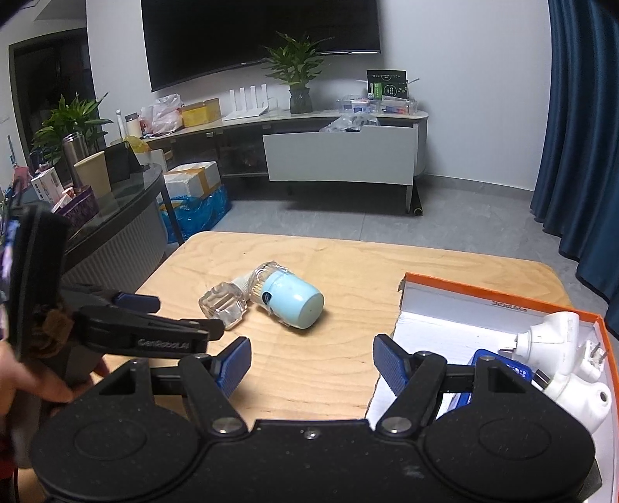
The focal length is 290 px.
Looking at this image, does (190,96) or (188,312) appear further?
(190,96)

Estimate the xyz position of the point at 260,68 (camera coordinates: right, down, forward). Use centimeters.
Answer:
(-26.1, -99.2, 132.2)

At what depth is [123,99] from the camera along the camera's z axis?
1570 millimetres

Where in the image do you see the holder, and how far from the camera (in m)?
[289, 298], 0.266 m

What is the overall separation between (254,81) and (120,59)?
113.9 cm

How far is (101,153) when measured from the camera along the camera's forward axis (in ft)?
1.81

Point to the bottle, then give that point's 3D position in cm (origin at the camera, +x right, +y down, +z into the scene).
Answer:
(223, 306), at (-8.9, 5.7, 29.0)

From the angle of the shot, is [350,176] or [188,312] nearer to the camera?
[188,312]

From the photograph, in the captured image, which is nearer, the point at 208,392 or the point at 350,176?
the point at 208,392

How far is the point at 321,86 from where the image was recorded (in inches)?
53.31

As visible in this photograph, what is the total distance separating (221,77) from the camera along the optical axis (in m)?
1.39

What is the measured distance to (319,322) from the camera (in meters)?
0.29

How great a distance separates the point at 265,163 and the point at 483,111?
115.8cm

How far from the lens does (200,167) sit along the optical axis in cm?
125.1

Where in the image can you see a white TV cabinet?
(341,155)

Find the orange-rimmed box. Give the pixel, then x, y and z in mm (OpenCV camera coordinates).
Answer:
(465, 306), at (151, 51, 248)

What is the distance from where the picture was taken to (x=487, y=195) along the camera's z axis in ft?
4.59

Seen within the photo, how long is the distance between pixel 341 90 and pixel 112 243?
1303mm

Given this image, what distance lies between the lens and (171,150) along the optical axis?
4.479ft

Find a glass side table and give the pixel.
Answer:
(116, 205)

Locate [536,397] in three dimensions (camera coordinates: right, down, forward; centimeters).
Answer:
(6.1, 3.8, 5.2)

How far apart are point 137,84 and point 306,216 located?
61.19 inches
